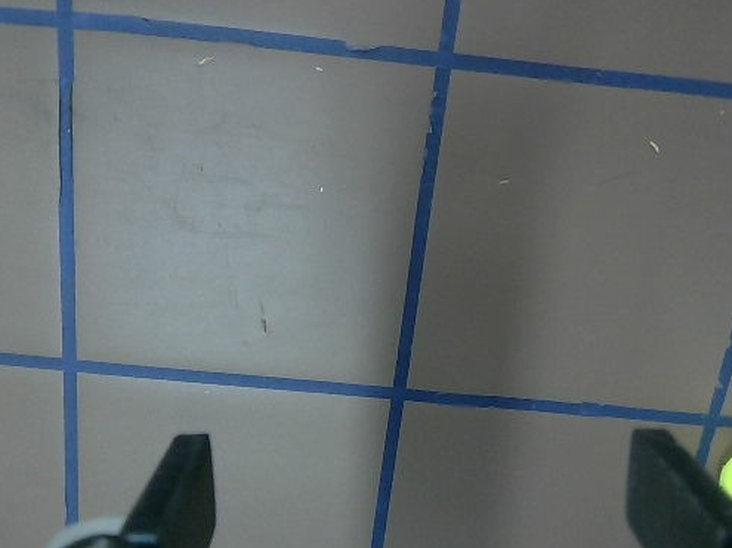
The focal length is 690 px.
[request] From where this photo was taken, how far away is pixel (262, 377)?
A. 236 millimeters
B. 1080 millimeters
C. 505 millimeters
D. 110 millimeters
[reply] C. 505 millimeters
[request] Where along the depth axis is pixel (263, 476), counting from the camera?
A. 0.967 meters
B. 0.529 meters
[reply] B. 0.529 meters
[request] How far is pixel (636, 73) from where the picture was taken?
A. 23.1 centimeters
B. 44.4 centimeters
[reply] B. 44.4 centimeters
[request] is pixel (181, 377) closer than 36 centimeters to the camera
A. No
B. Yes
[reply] A. No
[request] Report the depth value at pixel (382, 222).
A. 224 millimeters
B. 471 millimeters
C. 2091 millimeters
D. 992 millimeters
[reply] B. 471 millimeters
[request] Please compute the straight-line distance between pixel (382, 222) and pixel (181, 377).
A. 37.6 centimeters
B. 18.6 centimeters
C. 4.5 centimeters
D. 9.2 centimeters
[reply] B. 18.6 centimeters
